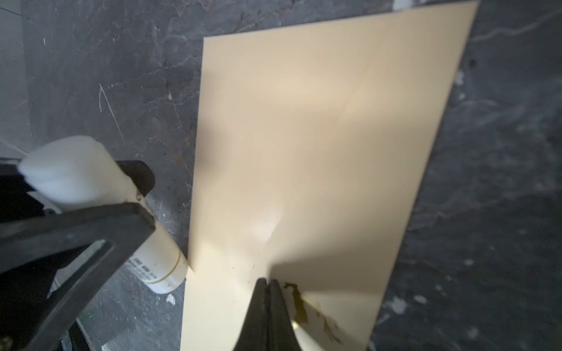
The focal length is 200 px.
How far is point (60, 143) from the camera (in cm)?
7.1
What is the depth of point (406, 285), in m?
0.068
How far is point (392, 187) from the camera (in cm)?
6.8
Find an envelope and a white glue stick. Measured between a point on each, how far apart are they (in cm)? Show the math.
Envelope: pixel (323, 99), depth ≈ 7.7 cm
White glue stick: pixel (71, 170), depth ≈ 6.5 cm
Offset in the image plane ≈ 9.1 cm
Depth offset = 7.7 - 6.5 = 1.2 cm
Distance = √(offset in the image plane² + depth offset²) = √(9.1² + 1.2²) = 9.2 cm
